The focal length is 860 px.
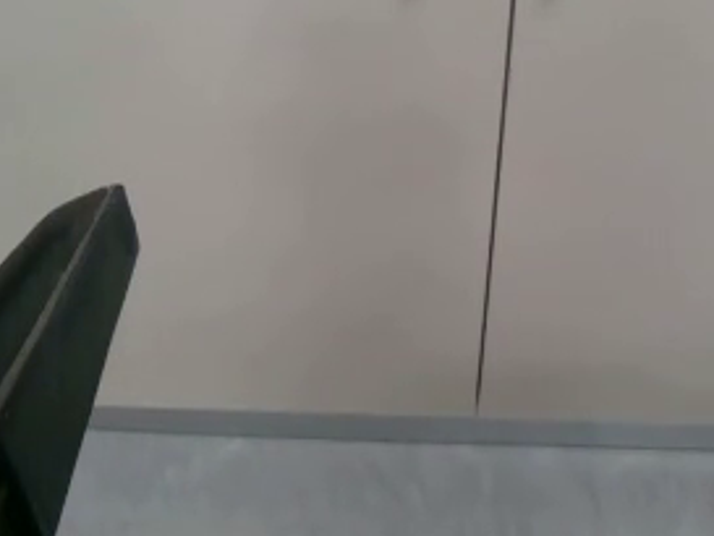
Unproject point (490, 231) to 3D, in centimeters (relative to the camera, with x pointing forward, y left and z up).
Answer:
(62.1, -9.9, 2.7)

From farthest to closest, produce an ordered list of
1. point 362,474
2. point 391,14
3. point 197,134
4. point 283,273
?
point 362,474, point 283,273, point 197,134, point 391,14

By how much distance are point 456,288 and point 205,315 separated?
0.209 meters

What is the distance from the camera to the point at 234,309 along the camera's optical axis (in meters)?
0.700

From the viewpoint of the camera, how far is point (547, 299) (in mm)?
664

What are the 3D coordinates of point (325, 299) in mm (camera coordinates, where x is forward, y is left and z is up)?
(683, 25, -25)

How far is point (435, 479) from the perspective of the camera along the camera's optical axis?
2.793 ft

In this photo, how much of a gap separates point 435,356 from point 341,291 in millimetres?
107

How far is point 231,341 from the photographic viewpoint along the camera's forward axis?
2.378 ft

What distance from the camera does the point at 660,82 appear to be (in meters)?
0.525

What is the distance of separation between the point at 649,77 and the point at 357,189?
213mm

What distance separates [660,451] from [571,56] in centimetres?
49.6

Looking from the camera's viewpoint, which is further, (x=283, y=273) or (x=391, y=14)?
(x=283, y=273)

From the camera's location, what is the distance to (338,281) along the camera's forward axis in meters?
0.668

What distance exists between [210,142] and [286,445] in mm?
402

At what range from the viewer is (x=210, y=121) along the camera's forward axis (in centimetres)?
57.5

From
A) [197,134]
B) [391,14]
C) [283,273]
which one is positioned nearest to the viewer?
[391,14]

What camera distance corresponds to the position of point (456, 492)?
841 millimetres

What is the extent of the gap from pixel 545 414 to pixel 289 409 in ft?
0.768

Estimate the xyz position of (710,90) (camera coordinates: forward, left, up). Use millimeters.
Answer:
(526, -226, 114)

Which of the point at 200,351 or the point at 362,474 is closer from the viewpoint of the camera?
the point at 200,351

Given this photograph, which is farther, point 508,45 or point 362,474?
point 362,474

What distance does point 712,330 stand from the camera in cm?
67.2
